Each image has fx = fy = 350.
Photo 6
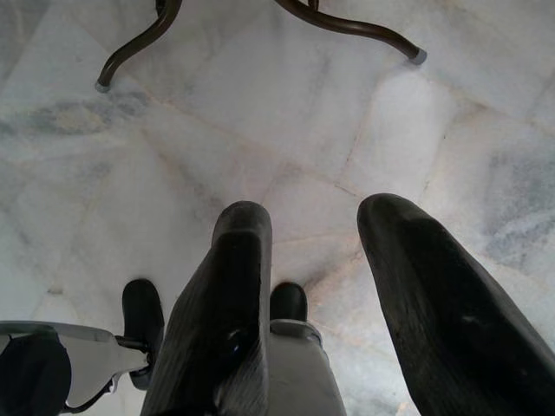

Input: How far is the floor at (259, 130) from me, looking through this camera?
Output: ~66.3 cm
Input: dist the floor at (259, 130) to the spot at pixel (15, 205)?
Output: ~51.1 cm
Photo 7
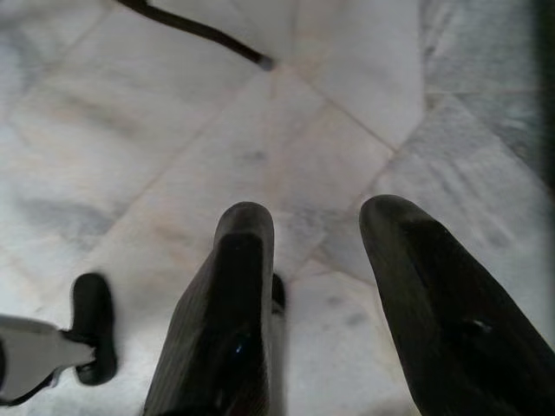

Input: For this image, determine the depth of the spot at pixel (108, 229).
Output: ~65.6 cm
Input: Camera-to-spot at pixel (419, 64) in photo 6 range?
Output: ~65.4 cm
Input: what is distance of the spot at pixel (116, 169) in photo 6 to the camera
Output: ~68.0 cm
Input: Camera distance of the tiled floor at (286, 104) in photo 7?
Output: ~68.0 cm
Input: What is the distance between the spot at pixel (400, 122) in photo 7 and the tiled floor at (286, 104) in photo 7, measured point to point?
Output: ~22.2 cm
